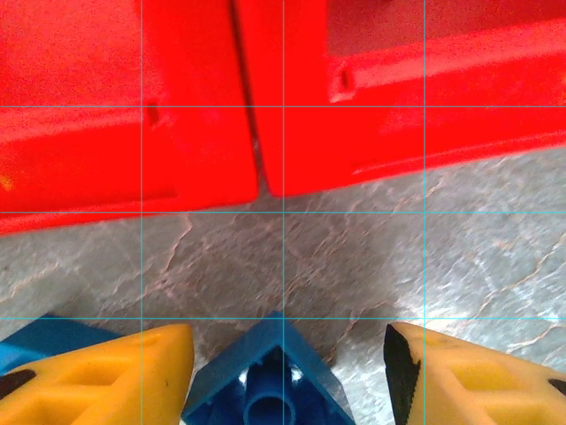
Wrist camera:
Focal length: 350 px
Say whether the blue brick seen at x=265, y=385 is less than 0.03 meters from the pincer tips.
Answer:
Yes
